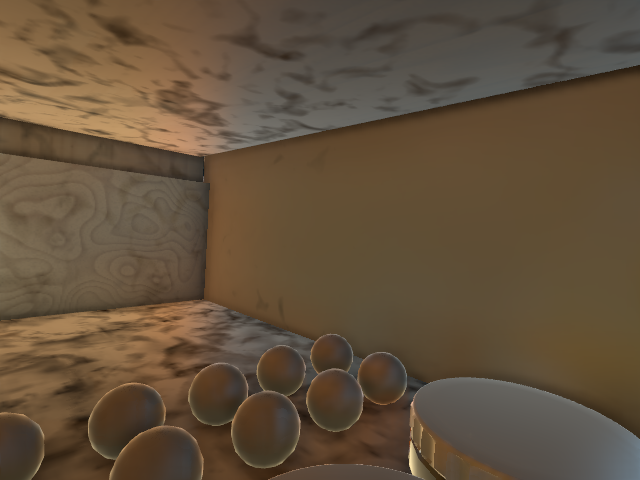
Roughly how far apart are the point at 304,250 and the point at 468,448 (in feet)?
0.664

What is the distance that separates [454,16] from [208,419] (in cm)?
17.8

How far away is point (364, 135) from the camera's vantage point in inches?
9.89

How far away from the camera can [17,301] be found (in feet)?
0.958

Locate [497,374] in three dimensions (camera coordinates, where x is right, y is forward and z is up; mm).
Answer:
(93, 186, -70)

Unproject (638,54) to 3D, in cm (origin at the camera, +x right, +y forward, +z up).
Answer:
(12.2, 13.7, 7.1)

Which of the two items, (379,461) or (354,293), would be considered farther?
(354,293)

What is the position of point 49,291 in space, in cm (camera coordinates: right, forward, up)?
(-23.2, 30.7, -4.4)

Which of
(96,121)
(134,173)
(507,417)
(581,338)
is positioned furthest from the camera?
(134,173)

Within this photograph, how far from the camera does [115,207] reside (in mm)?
339

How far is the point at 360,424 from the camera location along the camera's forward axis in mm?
163

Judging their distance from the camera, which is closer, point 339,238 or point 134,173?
point 339,238

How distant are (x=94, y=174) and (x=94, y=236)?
0.056m

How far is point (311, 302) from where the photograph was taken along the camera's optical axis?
285mm

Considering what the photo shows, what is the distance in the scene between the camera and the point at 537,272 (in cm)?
17.5

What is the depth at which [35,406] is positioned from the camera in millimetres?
162

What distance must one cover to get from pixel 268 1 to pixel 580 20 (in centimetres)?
10.4

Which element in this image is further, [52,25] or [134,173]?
[134,173]

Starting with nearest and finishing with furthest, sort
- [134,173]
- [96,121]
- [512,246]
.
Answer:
[512,246] < [96,121] < [134,173]

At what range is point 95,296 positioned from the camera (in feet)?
1.087

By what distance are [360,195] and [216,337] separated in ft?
0.504

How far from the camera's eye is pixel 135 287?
14.01 inches

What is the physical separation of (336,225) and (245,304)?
0.140 meters
